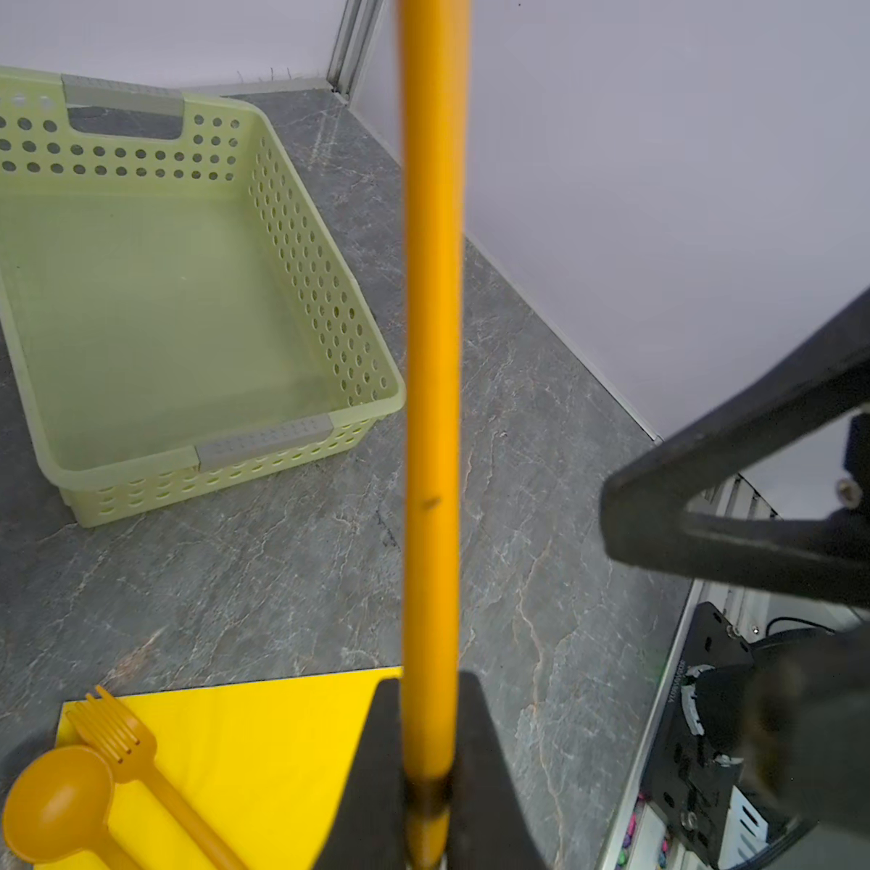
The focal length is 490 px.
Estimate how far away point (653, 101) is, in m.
0.496
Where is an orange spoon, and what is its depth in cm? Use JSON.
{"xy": [60, 801], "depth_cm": 22.3}
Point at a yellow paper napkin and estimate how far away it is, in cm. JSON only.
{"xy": [267, 736], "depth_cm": 28.2}
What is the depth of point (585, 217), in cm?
58.1
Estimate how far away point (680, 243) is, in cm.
53.2
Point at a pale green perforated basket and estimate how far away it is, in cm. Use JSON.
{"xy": [162, 300], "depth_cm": 38.4}
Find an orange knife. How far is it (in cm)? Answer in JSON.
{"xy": [431, 340], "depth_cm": 4.3}
